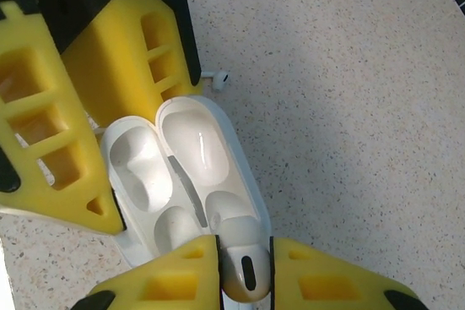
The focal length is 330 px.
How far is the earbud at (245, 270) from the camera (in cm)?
8.4
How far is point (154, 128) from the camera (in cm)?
10.1
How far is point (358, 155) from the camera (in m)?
0.39
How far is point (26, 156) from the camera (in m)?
0.07
